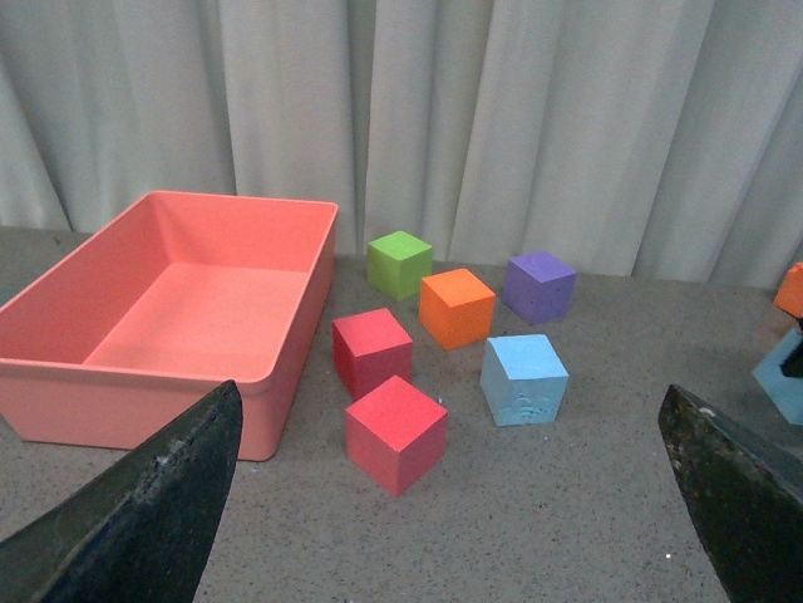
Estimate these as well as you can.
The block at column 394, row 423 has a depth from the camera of 39cm.
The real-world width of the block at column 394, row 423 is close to 8cm.
